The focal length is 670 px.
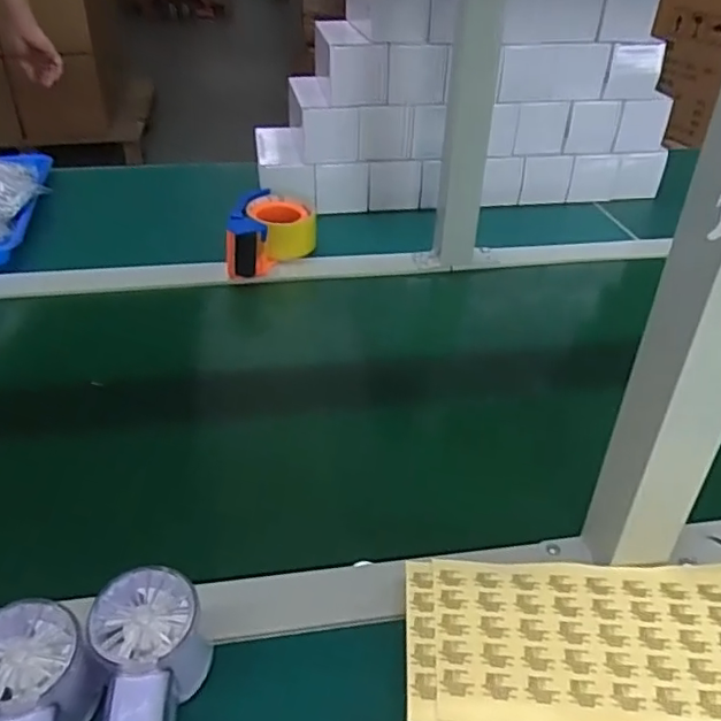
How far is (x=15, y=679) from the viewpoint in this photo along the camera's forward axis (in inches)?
12.65

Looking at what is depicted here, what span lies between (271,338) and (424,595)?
378mm

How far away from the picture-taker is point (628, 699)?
1.119 feet

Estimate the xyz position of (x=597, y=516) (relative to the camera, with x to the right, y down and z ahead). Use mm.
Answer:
(154, 102, 433)

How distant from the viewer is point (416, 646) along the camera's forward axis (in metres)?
0.362

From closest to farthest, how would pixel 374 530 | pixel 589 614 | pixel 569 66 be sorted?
pixel 589 614 → pixel 374 530 → pixel 569 66

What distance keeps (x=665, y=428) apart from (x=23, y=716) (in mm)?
345

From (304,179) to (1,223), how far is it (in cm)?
37.6

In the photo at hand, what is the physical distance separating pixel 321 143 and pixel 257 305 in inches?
8.95

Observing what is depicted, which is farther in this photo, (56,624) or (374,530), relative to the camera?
(374,530)

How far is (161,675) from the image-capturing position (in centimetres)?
33.5

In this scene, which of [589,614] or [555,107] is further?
[555,107]

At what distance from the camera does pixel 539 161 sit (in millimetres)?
911

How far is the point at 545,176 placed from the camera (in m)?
0.923

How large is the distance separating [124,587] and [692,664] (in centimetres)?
30.6

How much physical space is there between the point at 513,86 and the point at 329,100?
234 mm

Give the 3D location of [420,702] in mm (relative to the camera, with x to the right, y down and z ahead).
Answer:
(30, 173, 337)

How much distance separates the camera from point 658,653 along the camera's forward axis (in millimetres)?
360

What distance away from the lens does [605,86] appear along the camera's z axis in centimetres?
86.0

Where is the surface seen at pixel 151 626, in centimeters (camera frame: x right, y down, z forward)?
(-10.7, 13.6, 34.2)

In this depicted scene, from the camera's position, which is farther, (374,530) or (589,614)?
(374,530)

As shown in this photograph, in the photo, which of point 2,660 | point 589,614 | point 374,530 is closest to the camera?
point 2,660

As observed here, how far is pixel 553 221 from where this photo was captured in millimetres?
929
